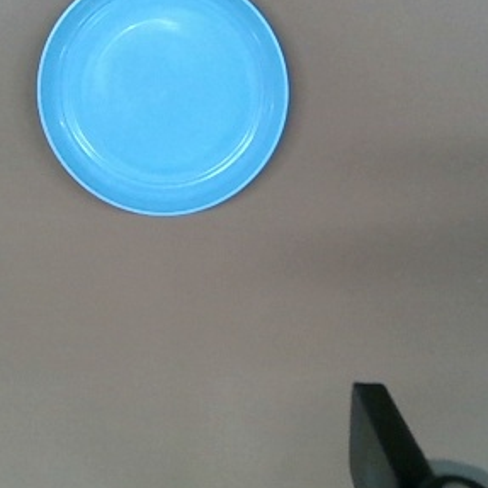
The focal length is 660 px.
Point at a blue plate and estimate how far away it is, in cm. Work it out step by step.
Location: (160, 72)
Endpoints: (74, 2), (252, 180)
Span in the image = √((252 - 74)² + (180 - 2)²) = 252 px
Actual span ≈ 19.9 cm
Depth = focal length · actual span / span in the image = 660 · 19.9 / 252 = 52.1 cm
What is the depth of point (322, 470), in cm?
60.4
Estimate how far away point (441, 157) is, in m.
0.552
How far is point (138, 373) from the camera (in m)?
0.588
